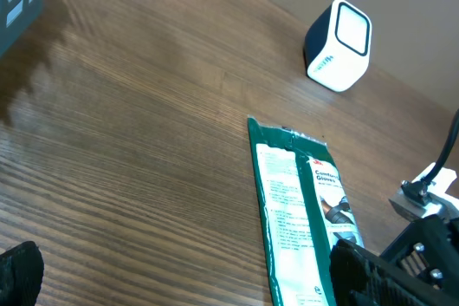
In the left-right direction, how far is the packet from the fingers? Right by 131 millimetres
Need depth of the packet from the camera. About 308 millimetres
